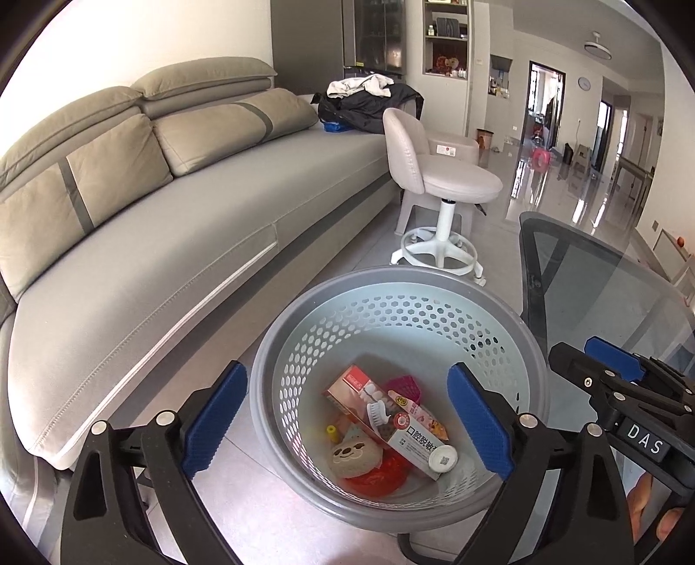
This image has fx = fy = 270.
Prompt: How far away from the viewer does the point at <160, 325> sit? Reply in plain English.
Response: Estimated at 314 mm.

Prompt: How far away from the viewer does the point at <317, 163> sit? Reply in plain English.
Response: Estimated at 582 mm.

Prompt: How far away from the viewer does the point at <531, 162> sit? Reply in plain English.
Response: Estimated at 2958 mm.

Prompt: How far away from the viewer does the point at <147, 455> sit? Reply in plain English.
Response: Estimated at 46 mm.

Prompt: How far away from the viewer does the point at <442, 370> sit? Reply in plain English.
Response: Estimated at 352 mm.

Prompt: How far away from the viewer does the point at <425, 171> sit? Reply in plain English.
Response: Estimated at 676 mm.

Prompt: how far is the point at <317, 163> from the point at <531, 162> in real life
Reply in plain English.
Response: Close to 4059 mm.

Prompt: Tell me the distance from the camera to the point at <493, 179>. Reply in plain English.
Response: Somewhere near 679 mm.

